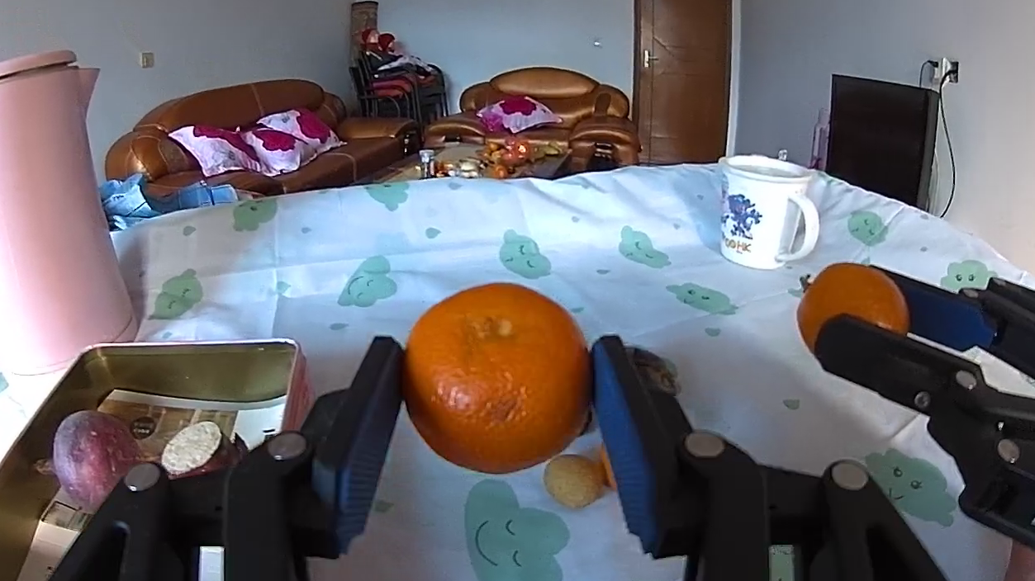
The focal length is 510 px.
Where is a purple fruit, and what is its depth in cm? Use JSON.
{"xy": [95, 448], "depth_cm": 15.5}
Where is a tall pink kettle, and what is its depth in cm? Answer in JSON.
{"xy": [63, 254], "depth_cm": 25.2}
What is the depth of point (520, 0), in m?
4.144
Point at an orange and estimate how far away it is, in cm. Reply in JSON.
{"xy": [499, 384], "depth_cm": 10.2}
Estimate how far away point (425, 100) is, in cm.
417.7
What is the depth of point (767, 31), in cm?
319.5
